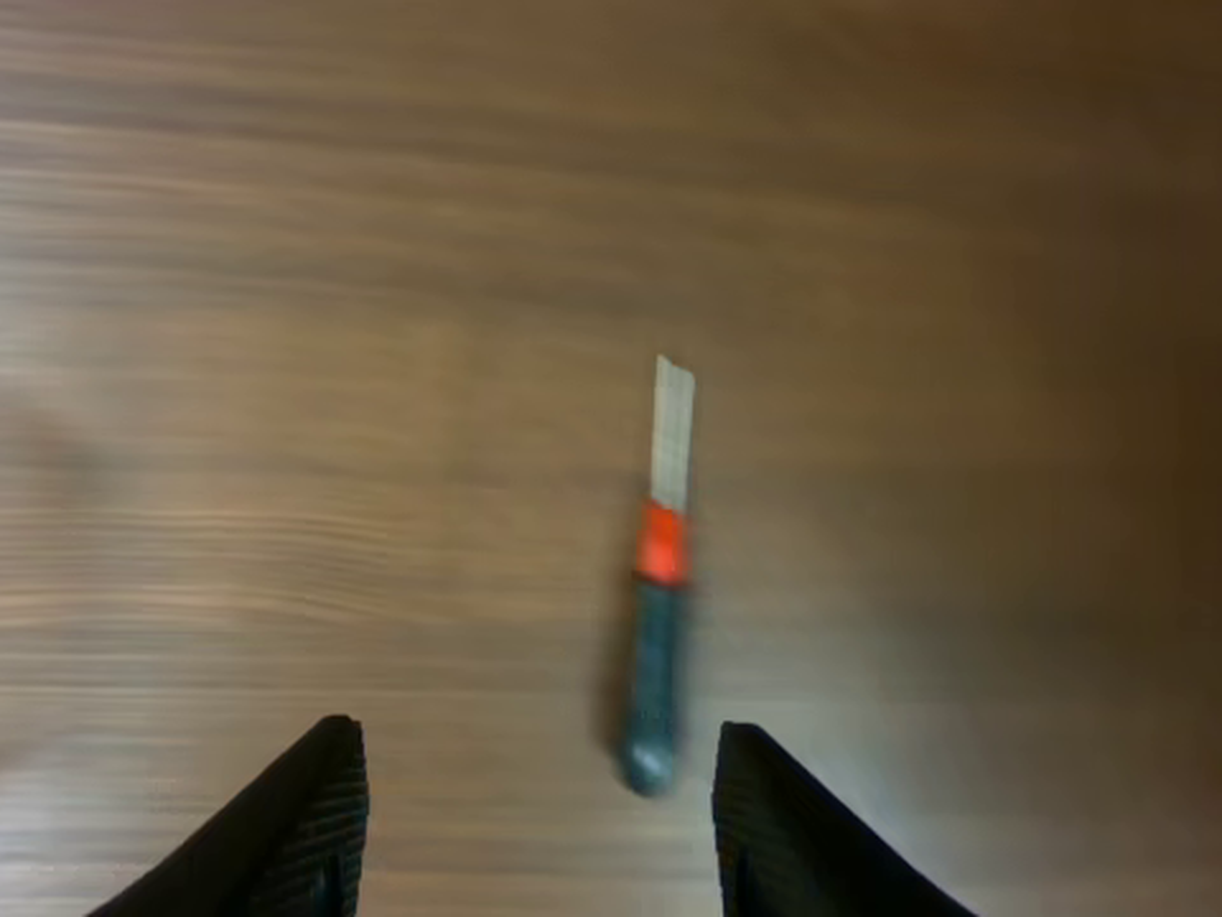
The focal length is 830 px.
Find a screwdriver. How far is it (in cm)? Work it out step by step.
Location: (660, 564)
Endpoints: (645, 793), (669, 363)
Apparent size = √((669 − 645)² + (793 − 363)²) = 431 px
Real size ≈ 14.2 cm
Depth = focal length × real size ÷ apparent size = 830 × 14.2 ÷ 431 = 27.3 cm
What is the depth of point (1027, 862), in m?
0.324
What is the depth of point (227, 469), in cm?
25.7
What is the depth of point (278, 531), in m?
0.263
